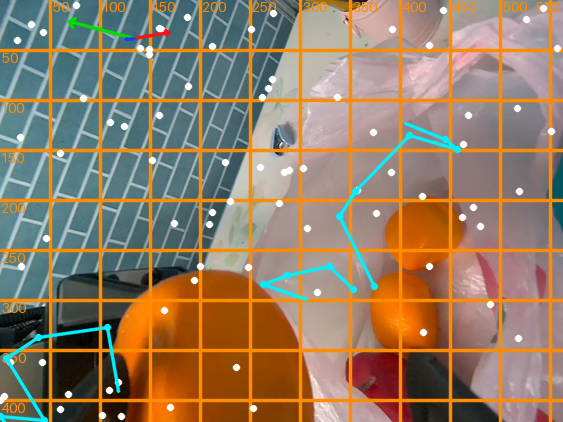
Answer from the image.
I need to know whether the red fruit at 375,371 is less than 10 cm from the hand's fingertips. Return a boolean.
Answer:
false
